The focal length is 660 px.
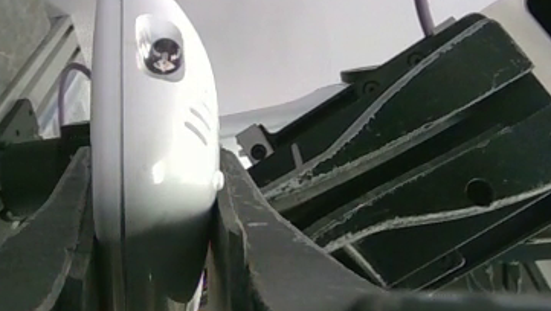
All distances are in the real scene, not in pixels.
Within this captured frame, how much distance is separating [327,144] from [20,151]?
1.255 ft

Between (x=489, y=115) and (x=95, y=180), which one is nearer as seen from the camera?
(x=95, y=180)

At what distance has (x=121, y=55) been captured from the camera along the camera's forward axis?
9.8 centimetres

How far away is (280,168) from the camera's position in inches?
8.76

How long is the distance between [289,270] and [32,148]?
48.8cm

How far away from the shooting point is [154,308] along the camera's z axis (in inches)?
4.35

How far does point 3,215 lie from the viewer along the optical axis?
0.525 meters

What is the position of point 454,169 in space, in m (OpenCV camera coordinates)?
(0.050, 0.003, 0.199)

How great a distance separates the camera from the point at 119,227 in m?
0.100

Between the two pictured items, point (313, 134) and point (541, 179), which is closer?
point (541, 179)

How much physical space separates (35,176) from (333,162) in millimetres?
389

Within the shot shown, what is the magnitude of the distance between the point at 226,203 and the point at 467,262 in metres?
0.134

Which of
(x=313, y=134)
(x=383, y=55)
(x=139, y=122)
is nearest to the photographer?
(x=139, y=122)

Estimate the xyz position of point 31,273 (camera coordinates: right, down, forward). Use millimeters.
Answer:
(-29, 14, 77)

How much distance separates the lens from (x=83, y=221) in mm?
97

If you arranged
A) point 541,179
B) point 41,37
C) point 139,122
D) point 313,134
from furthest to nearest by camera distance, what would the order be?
point 41,37, point 313,134, point 541,179, point 139,122

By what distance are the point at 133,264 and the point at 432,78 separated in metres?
0.133

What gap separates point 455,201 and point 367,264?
1.20 inches

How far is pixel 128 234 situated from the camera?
101mm

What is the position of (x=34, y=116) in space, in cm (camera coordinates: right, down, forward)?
(-23.7, -3.7, 62.0)

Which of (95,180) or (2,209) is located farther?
(2,209)

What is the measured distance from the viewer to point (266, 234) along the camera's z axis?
9.6cm

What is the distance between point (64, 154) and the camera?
1.687 ft
